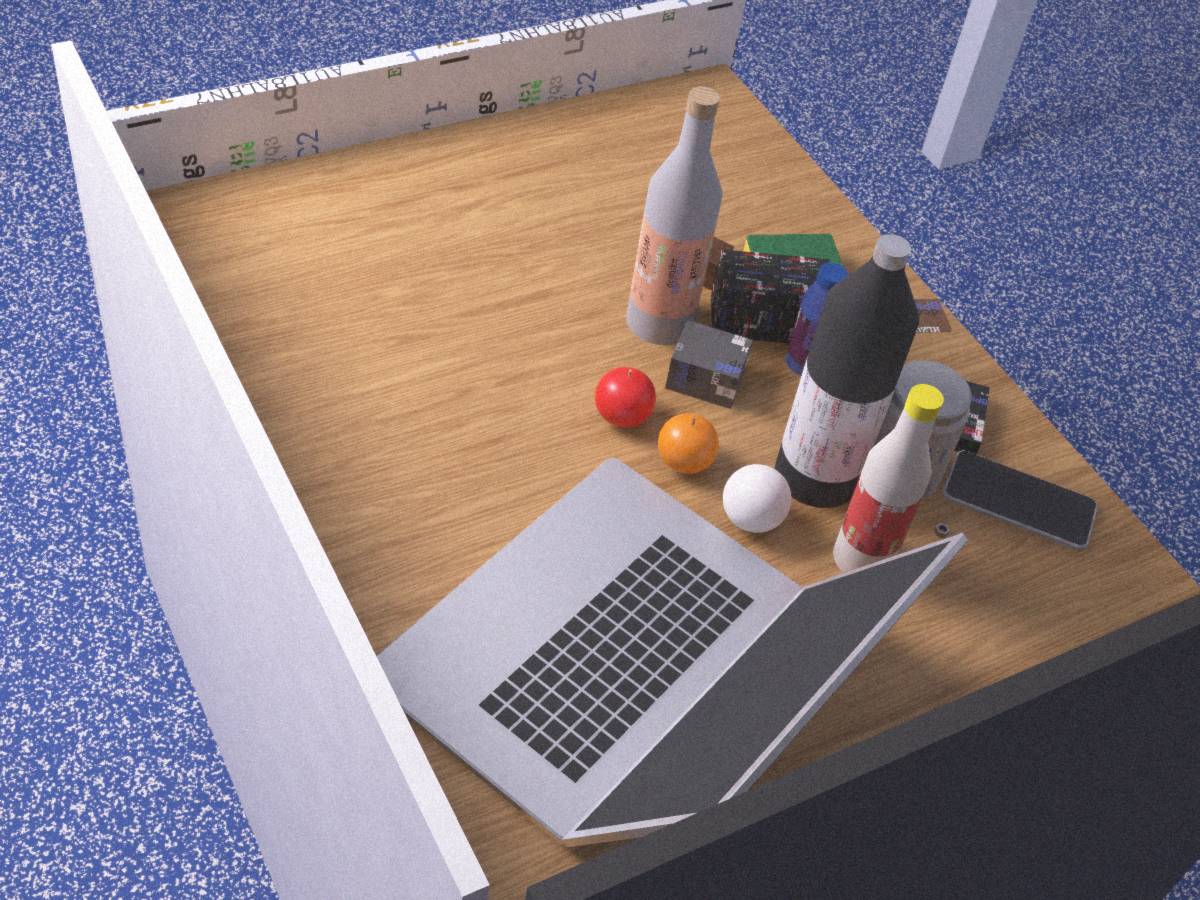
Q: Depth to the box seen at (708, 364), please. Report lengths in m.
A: 1.60
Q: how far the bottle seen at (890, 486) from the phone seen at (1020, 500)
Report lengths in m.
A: 0.25
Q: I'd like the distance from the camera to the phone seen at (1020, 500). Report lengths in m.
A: 1.57
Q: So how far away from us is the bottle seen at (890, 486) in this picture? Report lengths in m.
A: 1.39
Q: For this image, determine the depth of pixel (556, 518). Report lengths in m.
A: 1.48
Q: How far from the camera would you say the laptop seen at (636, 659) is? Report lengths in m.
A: 1.38
